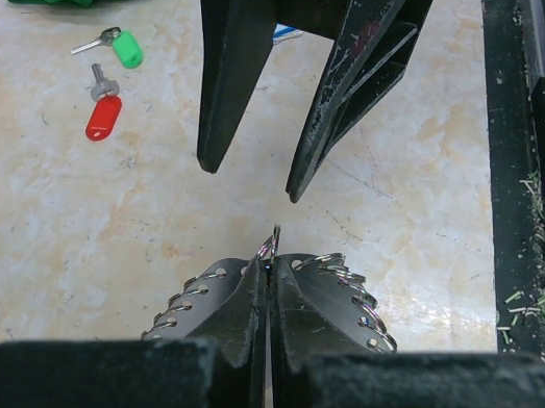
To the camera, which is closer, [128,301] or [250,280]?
[250,280]

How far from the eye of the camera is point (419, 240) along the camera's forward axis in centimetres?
26.5

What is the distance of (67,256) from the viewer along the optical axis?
27.7cm

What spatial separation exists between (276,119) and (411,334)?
0.623 feet

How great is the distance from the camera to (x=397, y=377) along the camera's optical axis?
32mm

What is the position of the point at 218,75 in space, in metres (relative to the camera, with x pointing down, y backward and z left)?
(-0.043, -0.139, 0.018)

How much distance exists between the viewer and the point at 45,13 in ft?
1.436

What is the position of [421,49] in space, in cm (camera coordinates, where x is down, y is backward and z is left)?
(-13.6, -36.2, -13.1)

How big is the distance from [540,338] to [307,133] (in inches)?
8.35

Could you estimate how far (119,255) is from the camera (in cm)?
27.5

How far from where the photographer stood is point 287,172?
11.89 inches

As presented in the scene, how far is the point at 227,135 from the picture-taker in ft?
0.519

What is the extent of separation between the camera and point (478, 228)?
0.267 metres

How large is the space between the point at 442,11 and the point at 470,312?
29.0 cm

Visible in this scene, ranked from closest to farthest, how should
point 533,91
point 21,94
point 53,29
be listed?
point 533,91, point 21,94, point 53,29

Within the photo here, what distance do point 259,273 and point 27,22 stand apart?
450mm

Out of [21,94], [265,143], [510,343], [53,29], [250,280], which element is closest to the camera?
[250,280]

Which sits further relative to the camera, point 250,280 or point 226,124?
point 226,124

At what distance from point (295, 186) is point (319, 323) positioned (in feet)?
0.213

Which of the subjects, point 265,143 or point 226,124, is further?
point 265,143

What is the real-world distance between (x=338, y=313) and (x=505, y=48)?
0.350 m

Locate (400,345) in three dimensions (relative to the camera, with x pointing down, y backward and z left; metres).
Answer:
(0.081, -0.231, -0.074)

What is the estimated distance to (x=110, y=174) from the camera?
1.026ft
